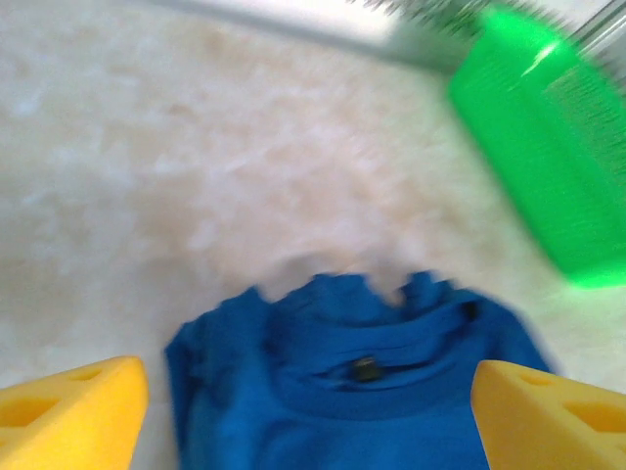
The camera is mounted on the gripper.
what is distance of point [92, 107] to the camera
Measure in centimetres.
~26.2 centimetres

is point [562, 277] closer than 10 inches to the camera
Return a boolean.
false

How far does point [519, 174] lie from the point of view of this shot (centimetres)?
~44.5 centimetres

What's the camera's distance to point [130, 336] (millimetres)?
~210 millimetres

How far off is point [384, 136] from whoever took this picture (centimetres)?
~40.5 centimetres

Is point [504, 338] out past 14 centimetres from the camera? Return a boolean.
true

